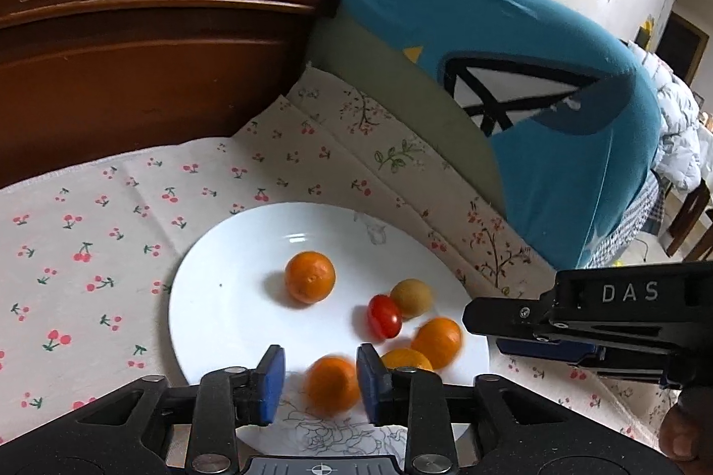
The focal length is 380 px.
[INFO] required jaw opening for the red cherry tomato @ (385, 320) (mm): 21
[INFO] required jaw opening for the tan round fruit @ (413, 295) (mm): 24
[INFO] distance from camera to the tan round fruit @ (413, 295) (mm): 234
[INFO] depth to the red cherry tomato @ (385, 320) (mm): 223
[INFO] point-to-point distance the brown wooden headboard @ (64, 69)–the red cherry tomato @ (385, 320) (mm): 303
